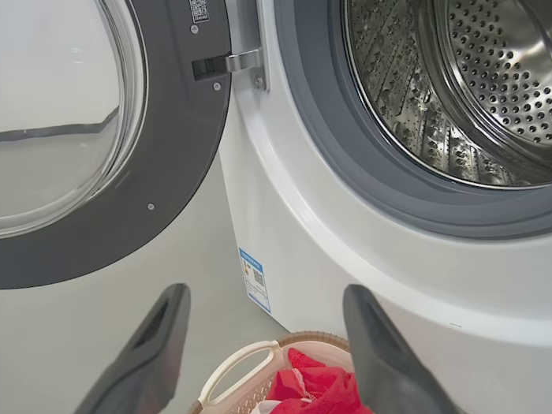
| the shiny perforated steel drum at 498,67/the surface at 65,214 closer to camera | The surface at 65,214 |
| the surface at 149,9 camera distance | 13.7 inches |
| range the surface at 65,214 to the surface at 207,64 | 8.6 inches |
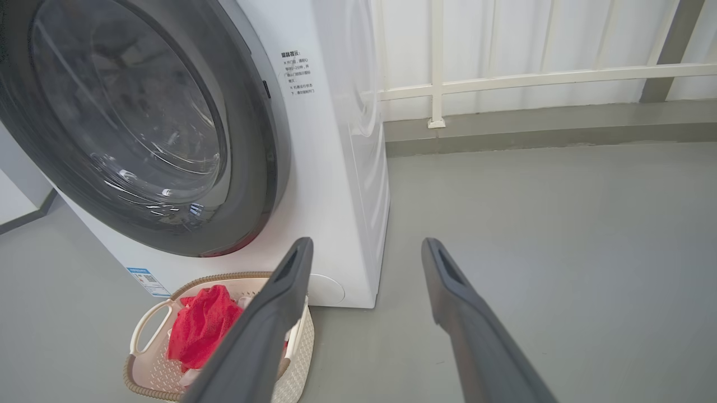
| the white railing at 504,79/the surface at 560,267 closer to camera | The surface at 560,267 |
| the surface at 387,329 camera distance | 20.4 inches |
| range the white railing at 504,79 to the surface at 560,267 | 28.2 inches |
